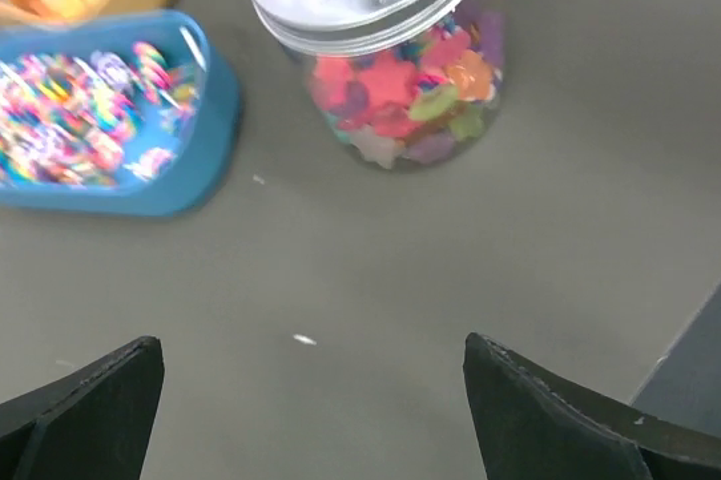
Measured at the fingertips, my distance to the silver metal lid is 0.102 metres.
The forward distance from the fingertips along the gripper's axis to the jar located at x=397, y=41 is 0.078 metres.
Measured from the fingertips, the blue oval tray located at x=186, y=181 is 0.143 metres away.
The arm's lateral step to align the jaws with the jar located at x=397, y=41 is 0.026 metres right.
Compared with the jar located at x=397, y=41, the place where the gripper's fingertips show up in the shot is lower.
